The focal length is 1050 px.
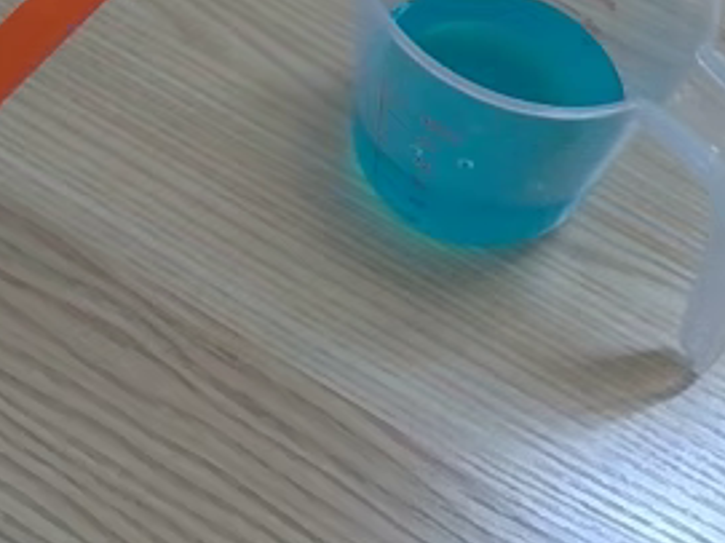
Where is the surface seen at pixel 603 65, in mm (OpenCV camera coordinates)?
(72, -61, 312)

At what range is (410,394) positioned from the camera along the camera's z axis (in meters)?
0.293

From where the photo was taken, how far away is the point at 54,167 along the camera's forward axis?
0.317 metres

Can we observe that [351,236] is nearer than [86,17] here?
Yes

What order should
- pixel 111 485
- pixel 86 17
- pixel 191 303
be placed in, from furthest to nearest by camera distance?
pixel 86 17, pixel 191 303, pixel 111 485

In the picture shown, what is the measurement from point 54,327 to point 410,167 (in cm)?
10.7

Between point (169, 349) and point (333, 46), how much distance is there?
0.118 meters

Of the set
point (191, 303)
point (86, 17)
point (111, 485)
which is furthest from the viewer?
point (86, 17)

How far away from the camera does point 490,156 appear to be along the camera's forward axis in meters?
0.263

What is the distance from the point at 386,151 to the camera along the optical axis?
11.47 inches

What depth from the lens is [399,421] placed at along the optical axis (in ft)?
0.948

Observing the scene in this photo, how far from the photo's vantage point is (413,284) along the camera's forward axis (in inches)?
12.17

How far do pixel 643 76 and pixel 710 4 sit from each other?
4.2cm

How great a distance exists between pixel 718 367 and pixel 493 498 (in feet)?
0.268

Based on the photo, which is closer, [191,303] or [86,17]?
[191,303]

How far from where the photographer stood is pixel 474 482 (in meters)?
0.282

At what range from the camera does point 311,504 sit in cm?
27.6

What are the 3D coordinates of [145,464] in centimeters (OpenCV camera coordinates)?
(-5.7, 5.1, 27.7)

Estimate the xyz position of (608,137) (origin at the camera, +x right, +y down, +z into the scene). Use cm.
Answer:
(6.1, -3.3, 25.9)

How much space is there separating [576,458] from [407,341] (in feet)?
0.190

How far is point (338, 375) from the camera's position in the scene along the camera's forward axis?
0.963 ft

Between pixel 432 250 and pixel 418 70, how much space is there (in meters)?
0.078
